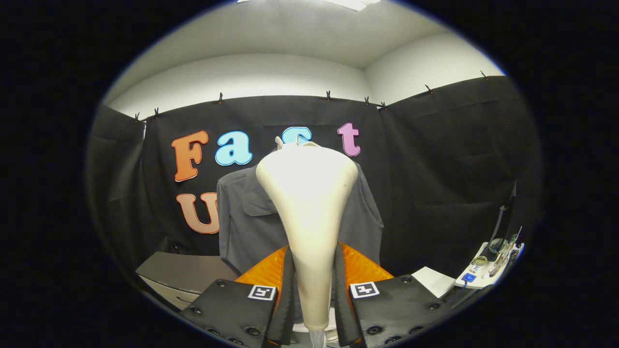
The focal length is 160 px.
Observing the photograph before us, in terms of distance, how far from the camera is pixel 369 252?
414 millimetres

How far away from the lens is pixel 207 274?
1.288 ft

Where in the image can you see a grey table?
(179,273)

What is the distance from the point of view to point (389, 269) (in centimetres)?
114.5

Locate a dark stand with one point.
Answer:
(502, 222)

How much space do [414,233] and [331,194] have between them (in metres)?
1.30

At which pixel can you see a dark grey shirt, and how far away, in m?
[242,222], 0.360 m

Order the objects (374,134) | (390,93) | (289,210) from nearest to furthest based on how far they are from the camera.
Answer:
(289,210)
(374,134)
(390,93)

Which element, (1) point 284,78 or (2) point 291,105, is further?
(1) point 284,78

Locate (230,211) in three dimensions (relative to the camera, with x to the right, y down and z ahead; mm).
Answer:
(-210, 93, 360)

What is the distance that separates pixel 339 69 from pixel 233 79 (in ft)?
4.67

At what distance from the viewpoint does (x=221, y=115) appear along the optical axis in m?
0.88

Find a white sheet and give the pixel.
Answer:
[435,280]

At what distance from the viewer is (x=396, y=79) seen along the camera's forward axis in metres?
1.44

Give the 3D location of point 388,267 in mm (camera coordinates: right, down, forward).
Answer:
(713, 947, 1167)

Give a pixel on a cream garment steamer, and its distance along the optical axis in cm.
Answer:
(309,203), 12.7 cm

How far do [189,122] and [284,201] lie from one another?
3.910ft

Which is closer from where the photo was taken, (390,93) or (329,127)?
(329,127)

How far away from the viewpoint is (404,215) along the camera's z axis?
1130 millimetres

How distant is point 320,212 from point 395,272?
5.134ft

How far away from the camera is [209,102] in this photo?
83.8 centimetres

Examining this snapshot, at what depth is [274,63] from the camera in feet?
4.33
